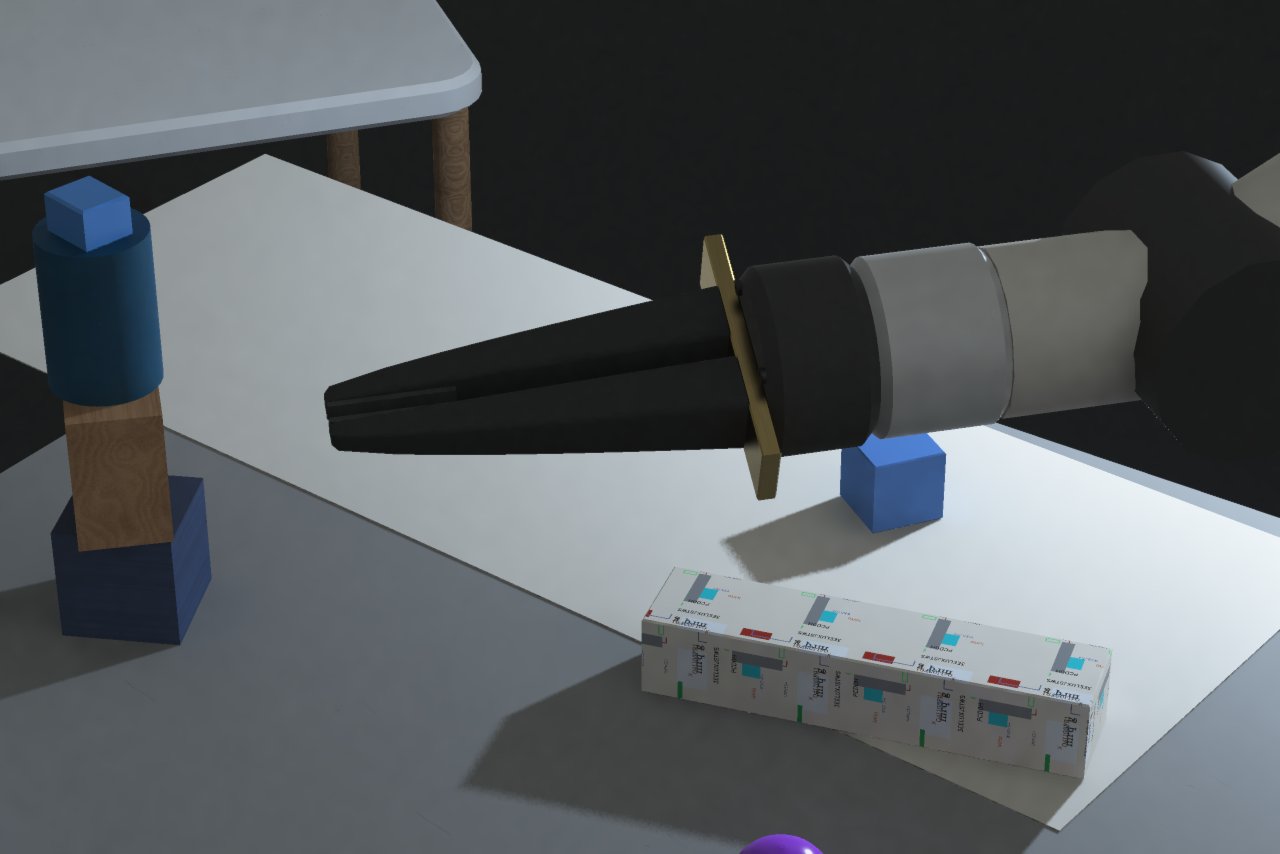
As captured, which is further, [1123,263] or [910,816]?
[910,816]

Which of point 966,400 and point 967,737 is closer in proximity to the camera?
point 966,400

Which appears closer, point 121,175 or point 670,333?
point 670,333

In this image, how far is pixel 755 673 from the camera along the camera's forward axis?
53.29 inches

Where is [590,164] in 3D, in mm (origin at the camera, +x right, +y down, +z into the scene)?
(-51, -271, 3308)

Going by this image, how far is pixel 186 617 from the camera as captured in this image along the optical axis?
1418mm

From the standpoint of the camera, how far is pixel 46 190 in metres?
3.259

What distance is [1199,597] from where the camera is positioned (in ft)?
4.727

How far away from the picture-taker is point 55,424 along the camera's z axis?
2861 mm

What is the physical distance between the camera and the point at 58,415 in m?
2.874

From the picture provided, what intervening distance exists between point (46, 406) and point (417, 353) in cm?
132.4

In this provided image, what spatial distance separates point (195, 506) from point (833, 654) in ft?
0.972

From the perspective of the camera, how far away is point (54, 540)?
1392mm

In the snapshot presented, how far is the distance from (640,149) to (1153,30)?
2.135ft

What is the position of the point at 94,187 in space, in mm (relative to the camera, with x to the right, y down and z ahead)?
(-227, -100, 1334)

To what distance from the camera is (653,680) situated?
1.374 m

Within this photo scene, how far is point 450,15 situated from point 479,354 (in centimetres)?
270.8
